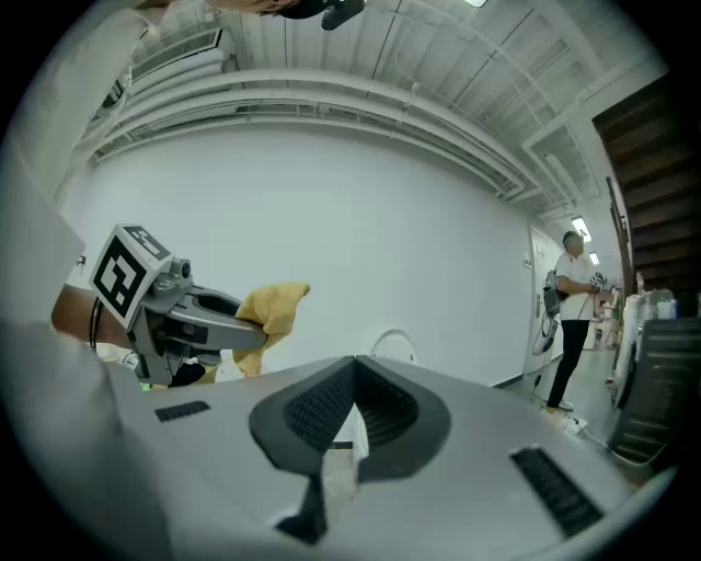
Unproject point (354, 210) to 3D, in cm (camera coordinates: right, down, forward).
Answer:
(0.7, -45.7, 108.4)

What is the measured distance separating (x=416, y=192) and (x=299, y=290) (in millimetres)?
1373

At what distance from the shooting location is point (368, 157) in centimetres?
116.5

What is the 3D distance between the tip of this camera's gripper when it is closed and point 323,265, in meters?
0.920

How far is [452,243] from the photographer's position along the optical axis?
3.977 feet

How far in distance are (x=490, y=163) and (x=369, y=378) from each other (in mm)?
1879

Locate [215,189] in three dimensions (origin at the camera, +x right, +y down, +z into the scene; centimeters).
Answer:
(-101.9, -65.5, 92.1)

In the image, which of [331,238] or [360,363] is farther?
[331,238]

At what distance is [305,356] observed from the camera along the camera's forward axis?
90.9 cm

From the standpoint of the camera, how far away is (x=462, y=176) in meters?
1.341

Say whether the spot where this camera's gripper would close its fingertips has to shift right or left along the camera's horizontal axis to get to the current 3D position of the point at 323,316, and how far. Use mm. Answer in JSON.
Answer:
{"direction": "left", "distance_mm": 169}

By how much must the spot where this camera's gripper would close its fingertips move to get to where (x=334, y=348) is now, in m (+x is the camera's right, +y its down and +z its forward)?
(-0.105, 0.377, 0.840)

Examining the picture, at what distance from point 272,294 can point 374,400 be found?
13.0 centimetres

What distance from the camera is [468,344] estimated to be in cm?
113.3

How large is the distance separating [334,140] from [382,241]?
0.953m

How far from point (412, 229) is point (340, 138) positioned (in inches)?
38.45

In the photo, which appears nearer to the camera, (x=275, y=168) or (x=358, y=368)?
(x=358, y=368)

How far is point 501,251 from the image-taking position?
1322 mm

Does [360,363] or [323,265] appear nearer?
[360,363]

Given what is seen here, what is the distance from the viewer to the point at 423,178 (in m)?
1.238

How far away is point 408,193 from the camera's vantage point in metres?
1.186

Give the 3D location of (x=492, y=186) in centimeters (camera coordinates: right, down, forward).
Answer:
(160.0, -104.6, 142.2)

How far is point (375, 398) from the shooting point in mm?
80

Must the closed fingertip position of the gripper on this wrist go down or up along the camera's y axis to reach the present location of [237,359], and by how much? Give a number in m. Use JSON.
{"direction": "down", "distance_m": 0.042}

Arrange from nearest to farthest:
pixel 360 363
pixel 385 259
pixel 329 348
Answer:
pixel 360 363
pixel 329 348
pixel 385 259

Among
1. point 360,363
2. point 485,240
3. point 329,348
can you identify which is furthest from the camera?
point 485,240

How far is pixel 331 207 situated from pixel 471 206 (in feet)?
4.312
